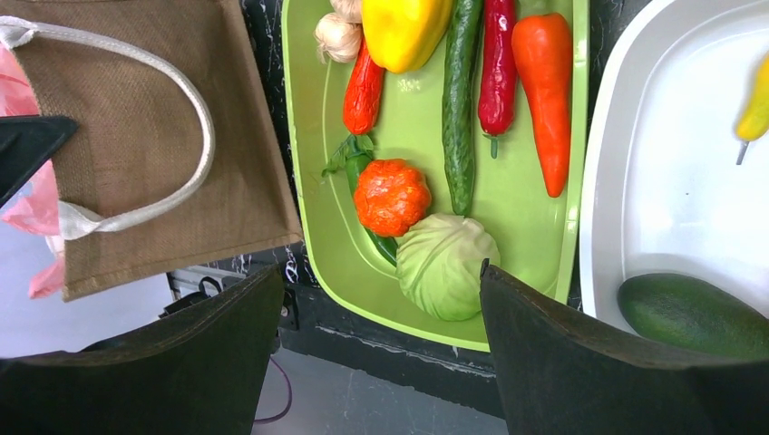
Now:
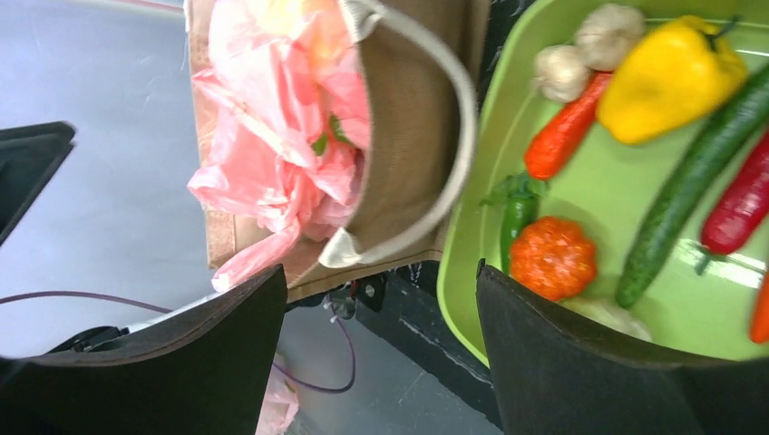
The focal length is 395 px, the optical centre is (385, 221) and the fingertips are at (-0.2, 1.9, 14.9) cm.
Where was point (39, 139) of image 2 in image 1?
out of view
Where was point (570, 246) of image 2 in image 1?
[395, 175]
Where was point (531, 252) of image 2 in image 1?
[366, 193]
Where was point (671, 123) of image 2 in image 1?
[414, 38]
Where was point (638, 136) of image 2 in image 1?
[401, 59]
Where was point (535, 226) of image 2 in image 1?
[365, 171]
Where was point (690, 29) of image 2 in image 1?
out of view
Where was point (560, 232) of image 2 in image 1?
[384, 167]
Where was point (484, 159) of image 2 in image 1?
[309, 135]
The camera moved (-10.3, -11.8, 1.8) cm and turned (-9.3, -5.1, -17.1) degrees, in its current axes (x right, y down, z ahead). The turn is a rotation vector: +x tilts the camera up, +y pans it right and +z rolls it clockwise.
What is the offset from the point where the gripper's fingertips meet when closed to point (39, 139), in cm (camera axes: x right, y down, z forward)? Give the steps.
Match in image 1: out of view, so can't triangulate
Depth by eye ≈ 25.8 cm
Right of the camera ≈ -23.0 cm
Down from the camera ≈ -5.5 cm
From the fingertips = (right, down, depth) - fingertips = (-23.0, -5.5, 25.8) - (-0.2, 1.9, 14.9) = (-22.8, -7.4, 10.9) cm
Between the fingers? no
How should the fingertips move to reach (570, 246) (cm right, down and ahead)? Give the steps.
Match in image 1: (395, 175)
Lens distortion: small
Without the rotation = (395, 175) rotated by (9.3, 5.1, 17.1) degrees = (454, 119)
Parallax in y = 119 - 246 = -127 px
Pixels from centre = 119 - 221 = -102 px
Depth = (focal length * move down - pixels from centre * move ahead) / parallax = (395 * (-11.8) - (-102) * 1.8) / (-127) = (-4661 - (-183.6)) / (-127) = -4477.4 / (-127) = 35.3 cm
Right of the camera ≈ 16.7 cm
Down from the camera ≈ 2.2 cm
From the fingertips = (right, down, depth) - fingertips = (16.7, 2.2, 35.3) - (-0.2, 1.9, 14.9) = (16.9, 0.3, 20.4) cm
Between the fingers? no
